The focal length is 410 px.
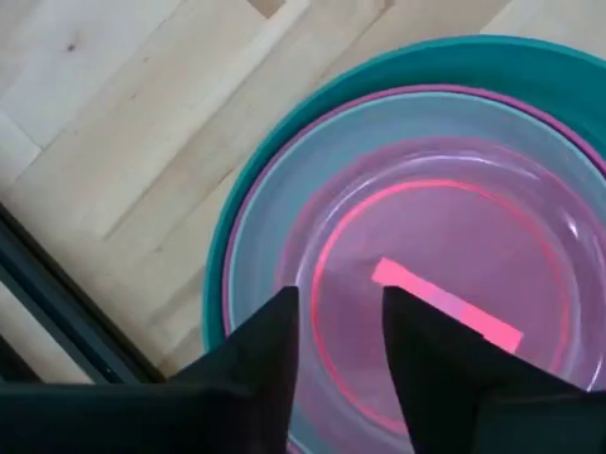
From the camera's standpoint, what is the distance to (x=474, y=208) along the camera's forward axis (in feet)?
0.668

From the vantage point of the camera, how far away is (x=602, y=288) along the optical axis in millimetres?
192

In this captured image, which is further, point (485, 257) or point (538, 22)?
point (538, 22)

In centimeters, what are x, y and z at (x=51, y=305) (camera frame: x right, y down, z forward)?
(-15.0, 4.7, 24.0)

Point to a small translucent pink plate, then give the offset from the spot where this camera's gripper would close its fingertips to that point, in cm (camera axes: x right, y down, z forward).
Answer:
(437, 278), offset (5.7, 0.5, 9.5)

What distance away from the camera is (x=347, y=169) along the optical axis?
0.658ft

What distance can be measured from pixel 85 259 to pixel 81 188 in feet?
0.144

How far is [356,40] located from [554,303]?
0.180m

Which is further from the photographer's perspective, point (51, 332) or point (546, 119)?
point (51, 332)

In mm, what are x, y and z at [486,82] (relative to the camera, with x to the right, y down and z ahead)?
(95, -75, 211)

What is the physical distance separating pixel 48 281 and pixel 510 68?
27.9cm

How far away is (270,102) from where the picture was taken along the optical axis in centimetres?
24.6

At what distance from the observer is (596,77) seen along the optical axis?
19.4 centimetres

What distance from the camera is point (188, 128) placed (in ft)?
0.817

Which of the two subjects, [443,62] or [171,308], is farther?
[171,308]

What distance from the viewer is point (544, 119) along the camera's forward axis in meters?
0.190

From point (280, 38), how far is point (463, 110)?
120 mm

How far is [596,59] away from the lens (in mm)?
190
